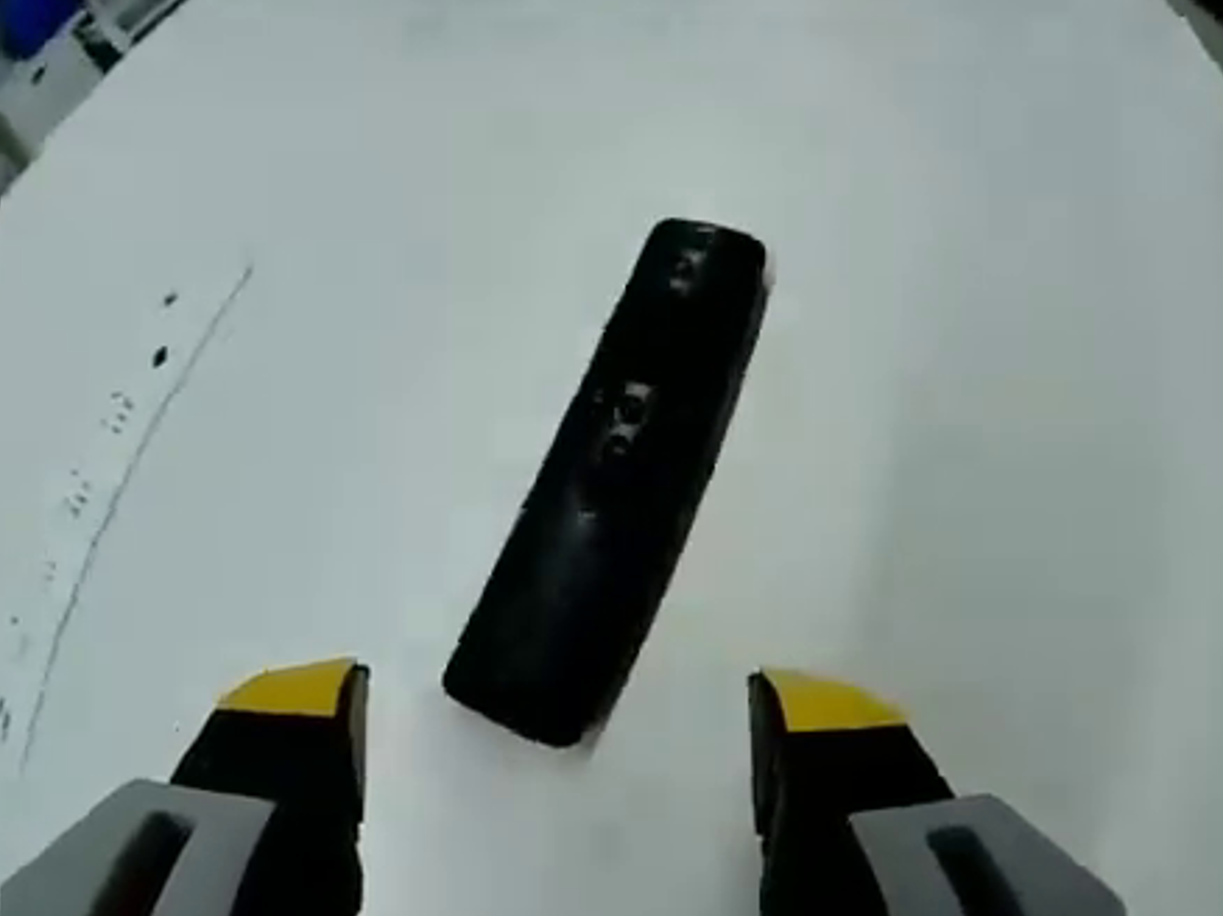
depth at the long black remote control	14.9cm.
the long black remote control aperture needed	4.1cm.
the long black remote control at (615,476) / the white round table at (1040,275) distance	17.4cm.
